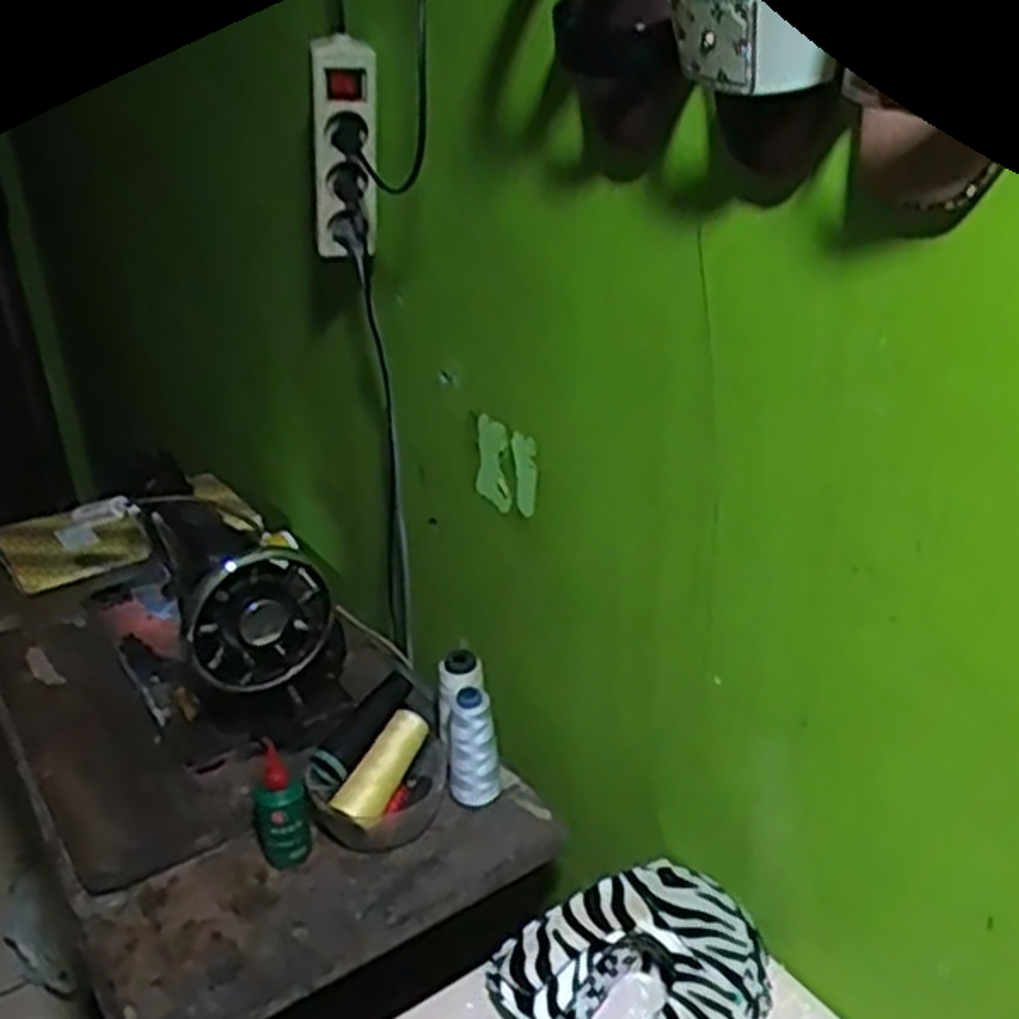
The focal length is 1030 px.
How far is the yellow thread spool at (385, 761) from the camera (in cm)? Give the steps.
Edge pixels: (423, 717), (348, 818)
Real span ~ 11.0 cm
Apparent span = sqrt((423 - 348)**2 + (818 - 717)**2) = 126 px
Depth = focal length * real span / apparent span = 1030 * 11.0 / 126 = 89.9 cm
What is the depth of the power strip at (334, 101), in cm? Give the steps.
Edge pixels: (344, 33), (343, 258)
Real span ~ 20.4 cm
Apparent span = sqrt((344 - 343)**2 + (258 - 33)**2) = 225 px
Depth = focal length * real span / apparent span = 1030 * 20.4 / 225 = 93.4 cm
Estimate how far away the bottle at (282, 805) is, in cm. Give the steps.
Edge pixels: (268, 740), (290, 868)
Real span ~ 11.0 cm
Apparent span = sqrt((290 - 268)**2 + (868 - 740)**2) = 130 px
Depth = focal length * real span / apparent span = 1030 * 11.0 / 130 = 87.2 cm
